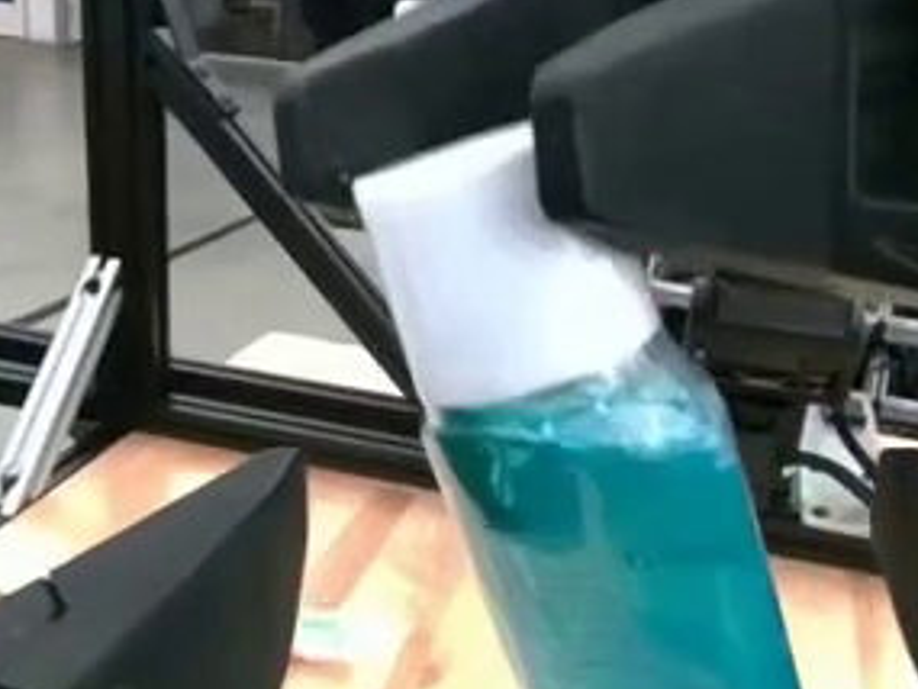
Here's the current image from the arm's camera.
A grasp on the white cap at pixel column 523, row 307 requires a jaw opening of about 17 millimeters.
